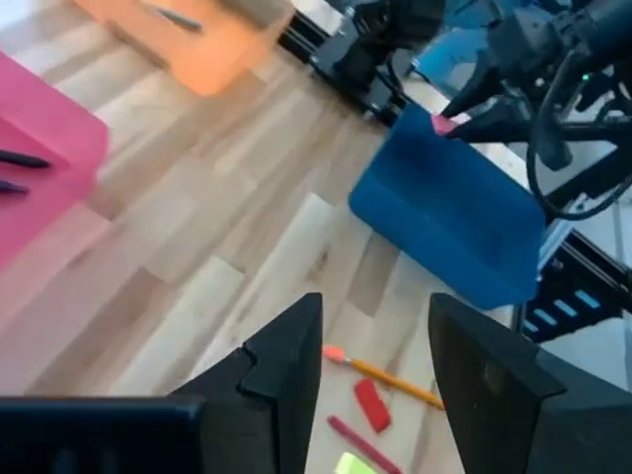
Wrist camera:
the orange pencil at 333,353 offset from gripper (L/R) = left: 21 millimeters
the orange pencil at 333,353 forward separation from fingertips along the gripper's pointing direction = 257 millimeters
gap fingertips the red eraser at 369,399 = 332 millimeters
